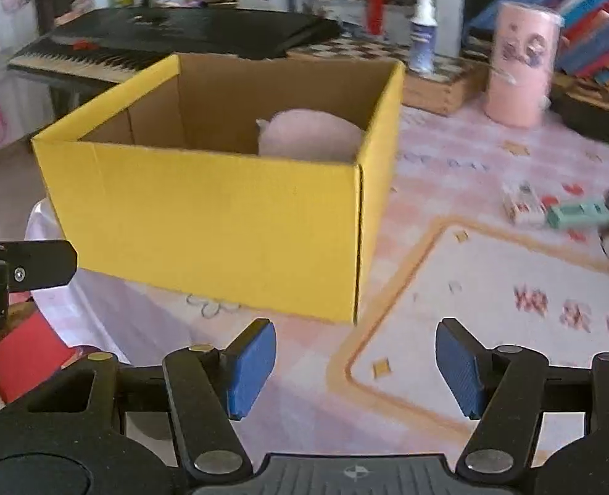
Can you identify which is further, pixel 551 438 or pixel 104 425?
pixel 551 438

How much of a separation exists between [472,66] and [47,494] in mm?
714

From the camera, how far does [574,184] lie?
0.433 meters

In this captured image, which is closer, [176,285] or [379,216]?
[176,285]

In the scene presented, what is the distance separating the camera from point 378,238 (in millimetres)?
372

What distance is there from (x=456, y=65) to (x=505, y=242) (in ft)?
1.231

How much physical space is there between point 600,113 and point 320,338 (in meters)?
0.494

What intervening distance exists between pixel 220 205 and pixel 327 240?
2.57 inches

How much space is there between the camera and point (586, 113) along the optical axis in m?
0.518

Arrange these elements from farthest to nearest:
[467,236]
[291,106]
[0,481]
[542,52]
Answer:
[542,52] > [291,106] > [467,236] > [0,481]

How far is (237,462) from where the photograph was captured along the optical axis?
0.060 metres

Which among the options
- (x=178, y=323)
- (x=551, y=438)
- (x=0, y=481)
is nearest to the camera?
(x=0, y=481)

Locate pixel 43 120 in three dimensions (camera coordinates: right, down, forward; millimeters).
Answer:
(-1544, -706, 2312)

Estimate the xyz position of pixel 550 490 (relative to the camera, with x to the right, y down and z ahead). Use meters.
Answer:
(0.030, 0.032, 0.047)

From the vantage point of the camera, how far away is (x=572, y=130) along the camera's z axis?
1.793ft

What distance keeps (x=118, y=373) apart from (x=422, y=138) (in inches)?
19.49

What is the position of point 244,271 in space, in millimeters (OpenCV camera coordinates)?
(-38, 15, 294)

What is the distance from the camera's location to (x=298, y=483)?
0.179 ft

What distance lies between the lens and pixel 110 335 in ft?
1.596

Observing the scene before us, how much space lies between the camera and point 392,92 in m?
0.339

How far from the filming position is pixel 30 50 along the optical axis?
1.054 m

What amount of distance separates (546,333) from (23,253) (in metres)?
0.305

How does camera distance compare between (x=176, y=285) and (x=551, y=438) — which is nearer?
(x=551, y=438)
